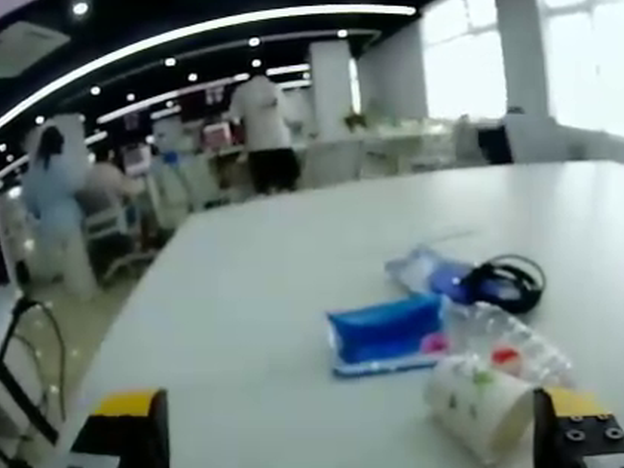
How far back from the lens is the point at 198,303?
approximately 485 mm
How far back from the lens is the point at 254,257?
approximately 624 mm
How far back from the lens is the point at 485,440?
approximately 153 mm
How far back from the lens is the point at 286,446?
approximately 225 mm
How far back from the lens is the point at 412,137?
approximately 3139 mm
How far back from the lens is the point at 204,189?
approximately 3848 mm
